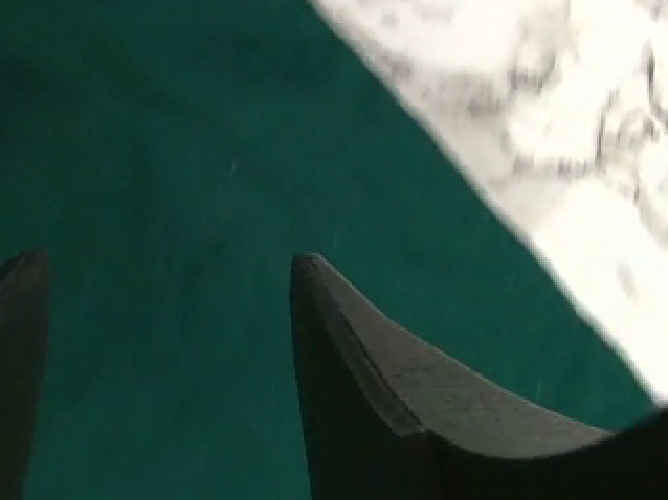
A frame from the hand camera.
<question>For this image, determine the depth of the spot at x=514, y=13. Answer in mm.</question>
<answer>281</answer>
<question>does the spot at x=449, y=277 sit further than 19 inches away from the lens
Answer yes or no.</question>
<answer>No</answer>
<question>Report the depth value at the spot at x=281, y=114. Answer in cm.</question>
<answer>24.7</answer>
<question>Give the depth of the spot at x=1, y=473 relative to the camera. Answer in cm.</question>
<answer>11.1</answer>
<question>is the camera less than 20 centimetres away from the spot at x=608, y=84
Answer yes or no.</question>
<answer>No</answer>
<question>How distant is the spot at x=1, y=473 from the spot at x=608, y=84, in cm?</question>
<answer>25.1</answer>
